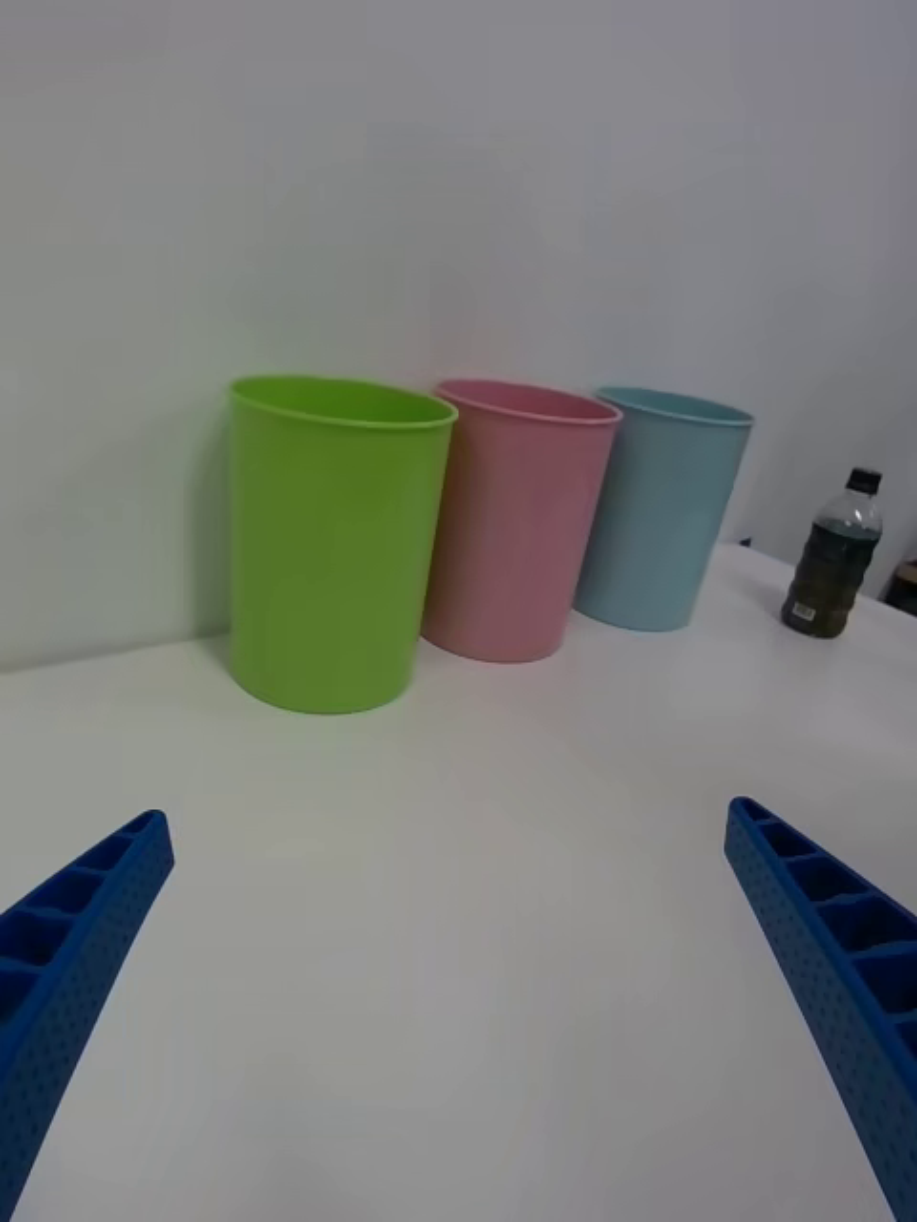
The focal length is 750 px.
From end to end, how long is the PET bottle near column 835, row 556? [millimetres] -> Somewhere around 181 mm.
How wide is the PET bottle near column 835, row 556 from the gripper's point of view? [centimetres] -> I'd estimate 6.4 cm.
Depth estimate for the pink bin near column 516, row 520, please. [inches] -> 22.9 in.
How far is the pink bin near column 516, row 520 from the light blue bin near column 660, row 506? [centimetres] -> It comes to 17.2 cm.
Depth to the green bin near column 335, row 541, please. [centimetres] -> Roughly 48.5 cm from the viewpoint.
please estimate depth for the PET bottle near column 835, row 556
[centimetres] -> It's roughly 75.1 cm from the lens.
